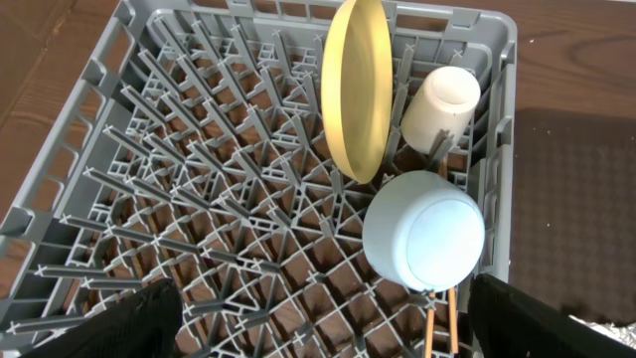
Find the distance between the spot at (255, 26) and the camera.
Somewhere near 18 in.

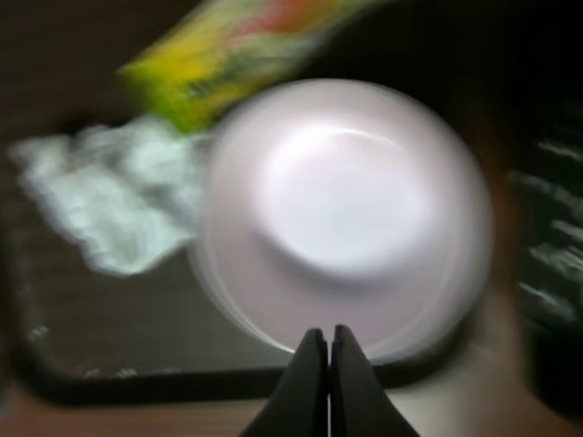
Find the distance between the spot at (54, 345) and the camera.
Somewhere near 11 in.

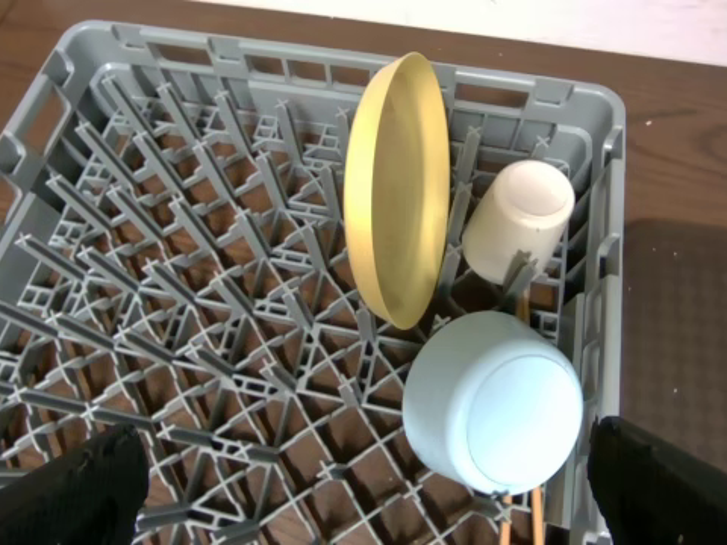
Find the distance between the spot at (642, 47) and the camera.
Somewhere near 21 in.

